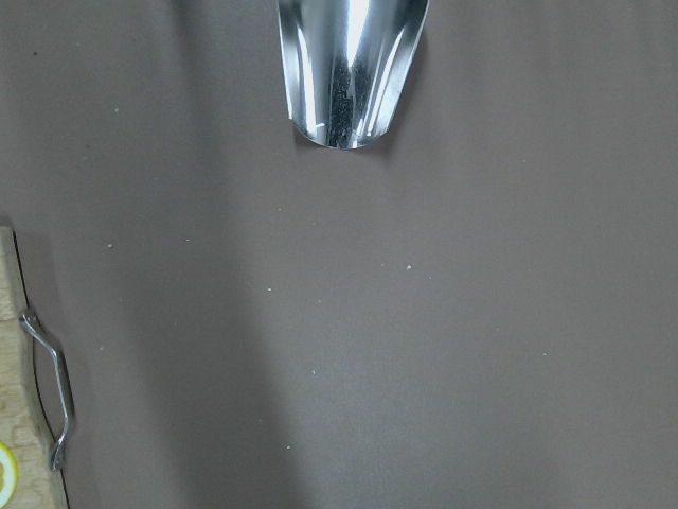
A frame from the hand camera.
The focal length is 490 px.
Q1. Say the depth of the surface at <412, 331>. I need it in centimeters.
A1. ~35.9 centimeters

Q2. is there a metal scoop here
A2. yes

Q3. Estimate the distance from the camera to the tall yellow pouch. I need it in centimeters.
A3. not visible

